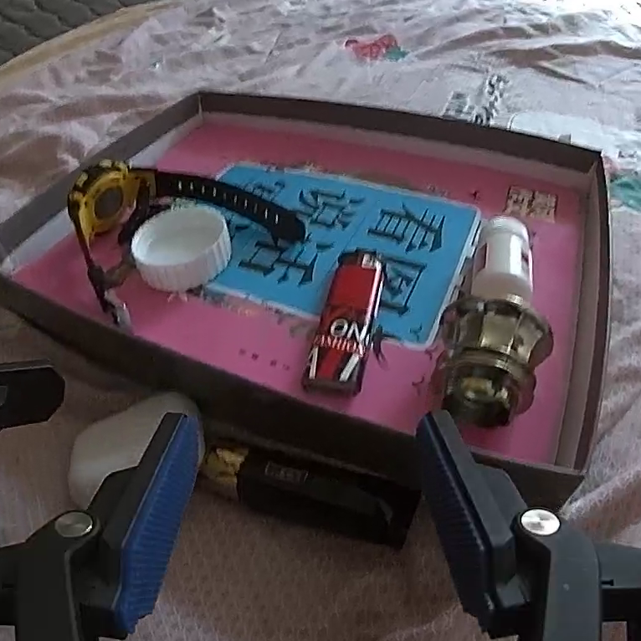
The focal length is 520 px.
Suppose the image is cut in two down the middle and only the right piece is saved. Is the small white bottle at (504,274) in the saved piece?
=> Yes.
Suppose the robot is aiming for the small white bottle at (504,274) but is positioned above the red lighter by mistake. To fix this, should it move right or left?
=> Right.
